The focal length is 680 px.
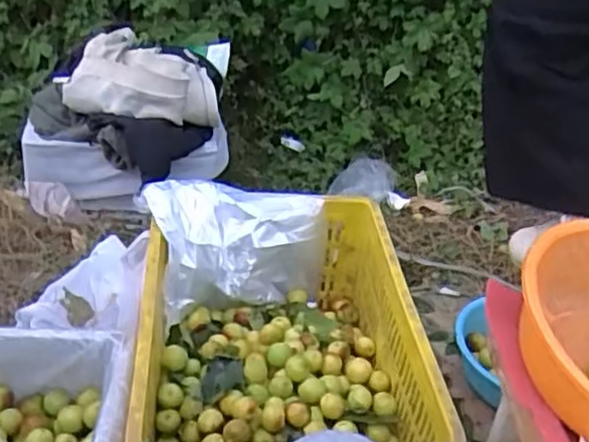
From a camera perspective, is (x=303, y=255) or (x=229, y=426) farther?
(x=303, y=255)

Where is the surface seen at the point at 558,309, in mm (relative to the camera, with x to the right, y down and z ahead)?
(288, 97, 746)

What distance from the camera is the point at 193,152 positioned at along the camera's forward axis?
4.920 feet

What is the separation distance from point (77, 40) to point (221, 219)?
874mm

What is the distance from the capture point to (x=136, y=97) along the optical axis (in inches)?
56.15

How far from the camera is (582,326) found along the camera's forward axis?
0.746m

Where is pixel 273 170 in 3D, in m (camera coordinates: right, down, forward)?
(-0.060, -0.148, 1.980)

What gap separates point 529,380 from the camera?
667mm

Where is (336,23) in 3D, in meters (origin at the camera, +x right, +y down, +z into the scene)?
(0.124, -0.590, 2.033)

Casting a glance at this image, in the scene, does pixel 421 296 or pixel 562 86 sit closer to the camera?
pixel 562 86

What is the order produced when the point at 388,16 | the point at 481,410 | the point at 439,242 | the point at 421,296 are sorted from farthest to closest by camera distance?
the point at 388,16
the point at 439,242
the point at 421,296
the point at 481,410

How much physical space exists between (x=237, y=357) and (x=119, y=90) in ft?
2.293

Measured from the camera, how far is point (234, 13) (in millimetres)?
1846

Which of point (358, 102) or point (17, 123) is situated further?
point (358, 102)

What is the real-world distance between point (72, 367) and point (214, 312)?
271 mm

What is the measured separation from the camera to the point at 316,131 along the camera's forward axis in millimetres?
2054

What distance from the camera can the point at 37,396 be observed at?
36.01 inches

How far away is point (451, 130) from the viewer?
6.786ft

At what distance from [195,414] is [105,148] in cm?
73.7

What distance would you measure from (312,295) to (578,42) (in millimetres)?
621

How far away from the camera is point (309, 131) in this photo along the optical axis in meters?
2.040

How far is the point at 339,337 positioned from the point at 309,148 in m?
1.031

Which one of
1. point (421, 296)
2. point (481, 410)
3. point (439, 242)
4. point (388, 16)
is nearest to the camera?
point (481, 410)
